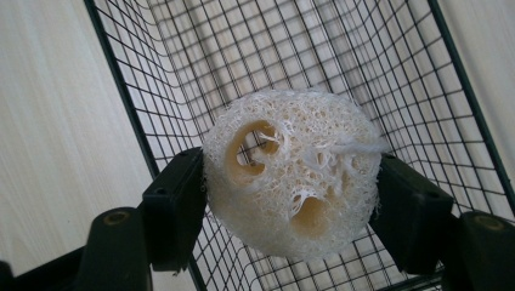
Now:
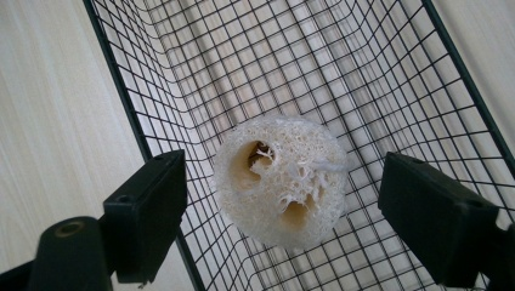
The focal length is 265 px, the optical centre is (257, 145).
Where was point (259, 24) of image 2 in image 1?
[261, 14]
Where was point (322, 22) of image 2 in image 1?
[326, 15]
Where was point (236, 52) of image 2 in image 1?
[236, 43]
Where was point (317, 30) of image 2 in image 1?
[320, 24]
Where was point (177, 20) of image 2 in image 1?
[175, 4]
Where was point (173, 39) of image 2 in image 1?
[170, 26]
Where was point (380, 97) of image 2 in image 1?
[380, 97]
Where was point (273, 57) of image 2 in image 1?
[275, 50]
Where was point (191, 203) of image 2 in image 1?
hidden
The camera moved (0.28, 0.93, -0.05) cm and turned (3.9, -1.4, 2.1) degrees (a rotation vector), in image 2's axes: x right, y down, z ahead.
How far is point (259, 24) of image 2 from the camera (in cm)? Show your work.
Match in image 1: (261, 14)
Lens distortion: small
Without the rotation = (261, 14) rotated by (-3.9, 1.4, -2.1) degrees = (263, 36)
Parallax in y = 36 - 24 = 12 px
Pixels from centre = 36 - 145 = -109 px
Depth = (focal length × move down - pixels from centre × move ahead) / parallax = (265 × 0.93 - (-109) × (-0.05)) / 12 = (246.45 - 5.45) / 12 = 241 / 12 = 20.1 cm
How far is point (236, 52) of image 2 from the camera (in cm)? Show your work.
Match in image 1: (236, 43)
Lens distortion: small
Without the rotation = (236, 43) rotated by (-3.9, 1.4, -2.1) degrees = (240, 64)
Parallax in y = 64 - 52 = 12 px
Pixels from centre = 64 - 145 = -81 px
Depth = (focal length × move down - pixels from centre × move ahead) / parallax = (265 × 0.93 - (-81) × (-0.05)) / 12 = (246.45 - 4.05) / 12 = 242.4 / 12 = 20.2 cm
